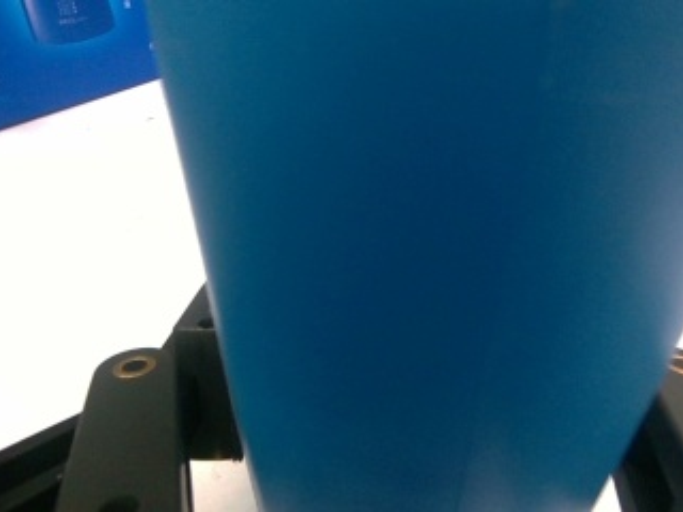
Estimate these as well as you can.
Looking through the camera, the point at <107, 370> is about 0.074 m away.
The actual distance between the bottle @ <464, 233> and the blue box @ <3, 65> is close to 0.494 m.
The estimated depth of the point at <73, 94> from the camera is 0.444 m.
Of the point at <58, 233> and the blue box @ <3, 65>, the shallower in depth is the point at <58, 233>.
